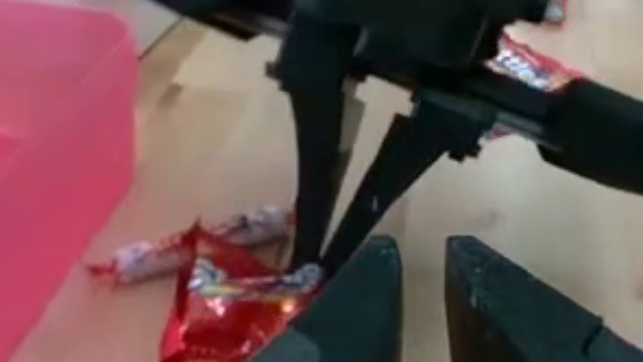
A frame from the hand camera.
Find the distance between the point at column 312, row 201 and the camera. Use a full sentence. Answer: Measured from the camera, the point at column 312, row 201 is 0.242m away.
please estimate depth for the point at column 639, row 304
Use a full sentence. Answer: Measured from the camera, the point at column 639, row 304 is 0.252m away.
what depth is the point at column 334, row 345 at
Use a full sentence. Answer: The point at column 334, row 345 lies at roughly 0.071m from the camera.
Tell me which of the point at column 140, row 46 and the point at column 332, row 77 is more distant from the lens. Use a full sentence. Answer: When the point at column 140, row 46 and the point at column 332, row 77 are compared by camera distance, the farther is the point at column 140, row 46.
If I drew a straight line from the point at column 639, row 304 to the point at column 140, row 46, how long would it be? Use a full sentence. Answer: The Euclidean distance from the point at column 639, row 304 to the point at column 140, row 46 measures 0.273m.
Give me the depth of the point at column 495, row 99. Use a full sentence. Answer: Relative to the camera, the point at column 495, row 99 sits at a depth of 0.221m.
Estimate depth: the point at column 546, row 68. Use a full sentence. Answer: The camera is separated from the point at column 546, row 68 by 0.361m.
